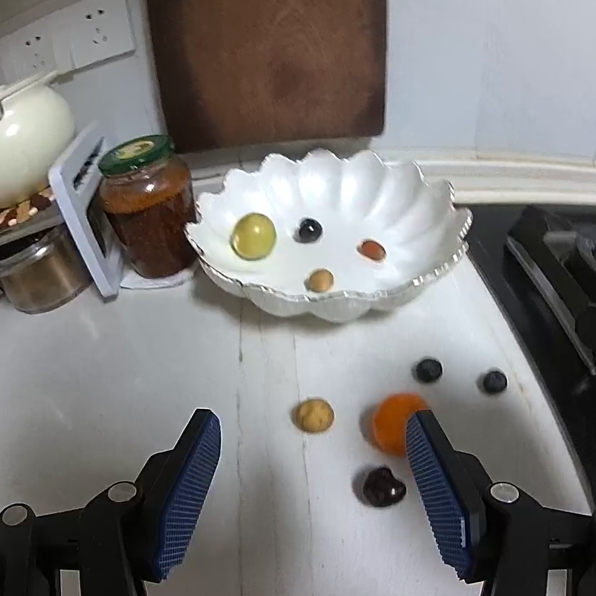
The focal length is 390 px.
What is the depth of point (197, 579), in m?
0.210
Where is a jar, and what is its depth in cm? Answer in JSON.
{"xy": [149, 206], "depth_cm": 35.1}
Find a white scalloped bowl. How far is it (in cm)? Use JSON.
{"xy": [381, 190], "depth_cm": 47.4}
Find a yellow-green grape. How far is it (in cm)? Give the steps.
Location: (254, 235)
Endpoints: (243, 259), (265, 215)
Apparent size = sqrt((265 - 243)**2 + (259 - 215)**2) = 49 px
Real size ~ 5.2 cm
Distance from the camera = focal length * real size / apparent size = 390 * 5.2 / 49 = 41.4 cm
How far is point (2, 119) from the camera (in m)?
0.262
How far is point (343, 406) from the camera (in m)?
0.303
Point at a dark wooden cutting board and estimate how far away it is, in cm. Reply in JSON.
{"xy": [267, 12], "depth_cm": 33.1}
